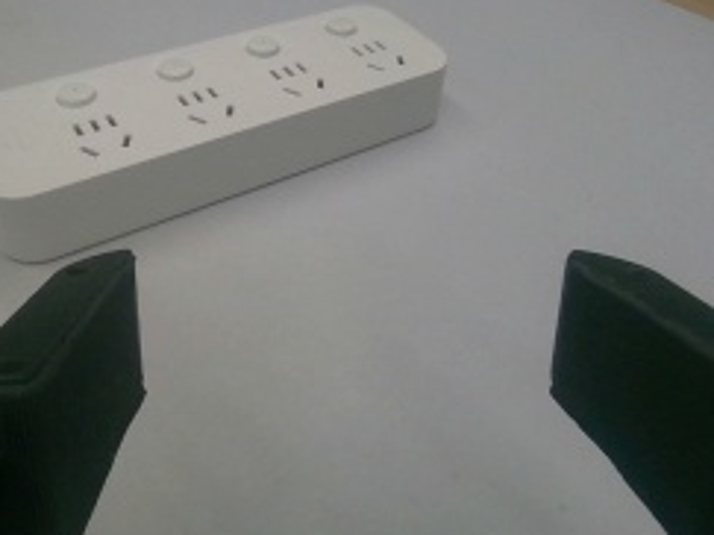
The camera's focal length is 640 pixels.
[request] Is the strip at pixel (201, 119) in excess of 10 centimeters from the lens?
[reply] Yes.
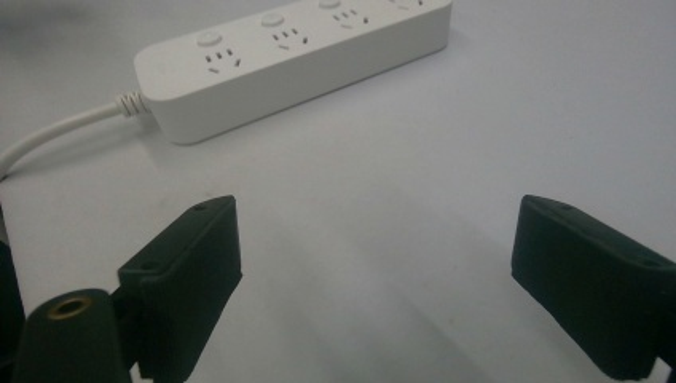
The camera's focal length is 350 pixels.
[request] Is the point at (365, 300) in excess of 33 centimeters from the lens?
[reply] No.
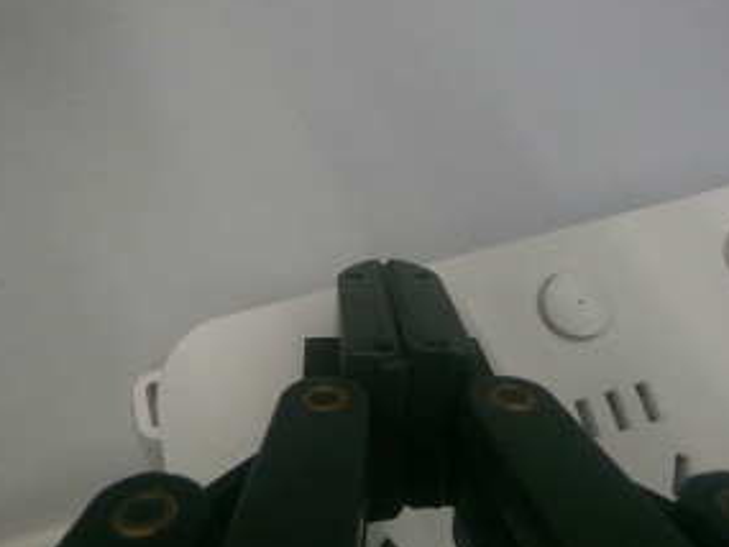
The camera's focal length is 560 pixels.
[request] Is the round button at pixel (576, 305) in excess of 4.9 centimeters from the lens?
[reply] Yes.
